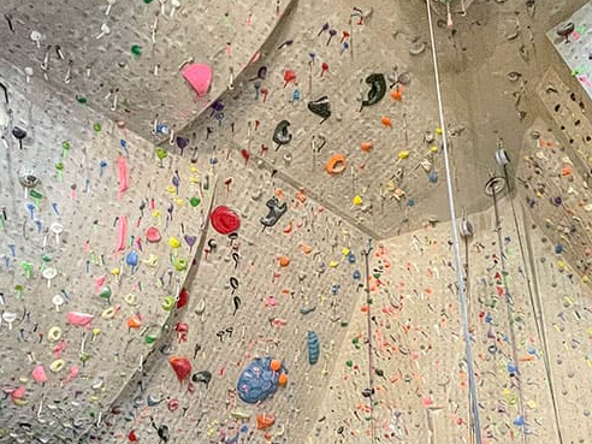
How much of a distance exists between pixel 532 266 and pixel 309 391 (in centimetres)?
291

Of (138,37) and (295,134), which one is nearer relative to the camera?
(138,37)

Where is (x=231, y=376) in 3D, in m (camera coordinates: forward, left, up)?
(6.60, 0.62, -1.57)

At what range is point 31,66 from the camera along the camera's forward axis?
4.88 metres

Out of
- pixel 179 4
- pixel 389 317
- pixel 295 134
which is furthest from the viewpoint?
pixel 389 317

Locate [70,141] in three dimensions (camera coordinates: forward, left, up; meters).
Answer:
(5.14, 1.60, 0.56)

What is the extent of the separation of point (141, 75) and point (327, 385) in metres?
4.10

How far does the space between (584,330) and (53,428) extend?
4.85 metres

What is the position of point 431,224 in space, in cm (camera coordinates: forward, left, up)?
(700, -151, -3)

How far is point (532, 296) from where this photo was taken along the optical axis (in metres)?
6.21

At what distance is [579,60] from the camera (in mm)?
4780

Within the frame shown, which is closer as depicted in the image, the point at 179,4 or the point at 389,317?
the point at 179,4

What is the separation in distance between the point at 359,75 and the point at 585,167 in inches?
82.8

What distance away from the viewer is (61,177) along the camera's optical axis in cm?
513

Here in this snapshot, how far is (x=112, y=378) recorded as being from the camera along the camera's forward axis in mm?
5821

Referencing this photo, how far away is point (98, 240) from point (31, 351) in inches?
40.4

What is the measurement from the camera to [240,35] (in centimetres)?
523

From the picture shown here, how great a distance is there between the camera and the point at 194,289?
6.07 meters

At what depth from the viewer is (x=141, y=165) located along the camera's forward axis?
17.9ft

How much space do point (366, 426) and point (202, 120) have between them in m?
3.78

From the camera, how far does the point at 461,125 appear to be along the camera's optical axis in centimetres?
604

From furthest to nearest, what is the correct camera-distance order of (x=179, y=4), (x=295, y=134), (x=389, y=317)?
(x=389, y=317)
(x=295, y=134)
(x=179, y=4)

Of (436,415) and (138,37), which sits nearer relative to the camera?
(138,37)
